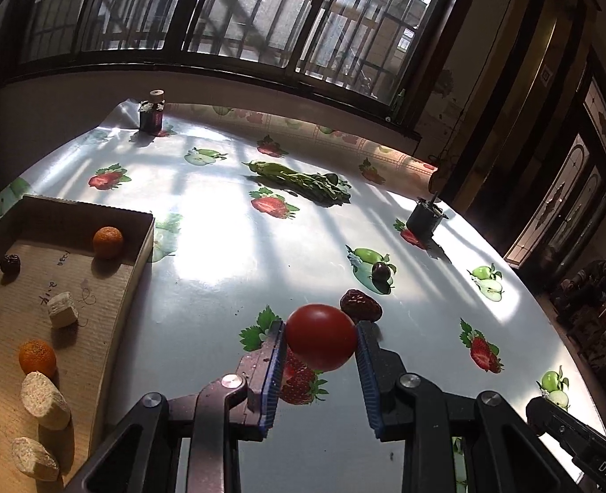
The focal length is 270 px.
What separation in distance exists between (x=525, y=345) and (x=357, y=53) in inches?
56.30

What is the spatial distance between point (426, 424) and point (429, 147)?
5.283 feet

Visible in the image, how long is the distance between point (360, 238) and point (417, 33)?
4.698 ft

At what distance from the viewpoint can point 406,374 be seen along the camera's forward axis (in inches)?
3.01

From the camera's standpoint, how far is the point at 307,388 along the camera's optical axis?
0.20 m

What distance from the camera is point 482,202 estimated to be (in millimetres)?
1231

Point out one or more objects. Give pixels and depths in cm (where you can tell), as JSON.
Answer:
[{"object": "red tomato", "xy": [321, 337], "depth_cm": 10.5}, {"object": "small dark bottle", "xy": [152, 112], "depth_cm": 48.3}, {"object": "dark plum", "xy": [381, 270], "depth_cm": 32.9}, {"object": "black pot", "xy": [427, 218], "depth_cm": 46.9}, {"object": "dark date", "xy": [10, 263]}, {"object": "cardboard box", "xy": [134, 265]}]

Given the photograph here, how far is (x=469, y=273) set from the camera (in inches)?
17.50

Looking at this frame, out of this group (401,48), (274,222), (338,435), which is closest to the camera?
(338,435)

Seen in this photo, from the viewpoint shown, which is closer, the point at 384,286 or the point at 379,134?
the point at 384,286

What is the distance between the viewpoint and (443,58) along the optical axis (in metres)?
1.05

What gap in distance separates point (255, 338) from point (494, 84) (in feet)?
5.57

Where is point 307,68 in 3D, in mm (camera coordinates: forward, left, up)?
(1162, -7, 898)

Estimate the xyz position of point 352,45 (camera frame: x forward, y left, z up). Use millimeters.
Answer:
(1100, -230, 1030)

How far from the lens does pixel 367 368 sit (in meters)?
0.09

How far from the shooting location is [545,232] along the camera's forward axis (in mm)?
2110

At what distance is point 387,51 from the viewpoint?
1147 millimetres

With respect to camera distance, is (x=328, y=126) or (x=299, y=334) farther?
(x=328, y=126)
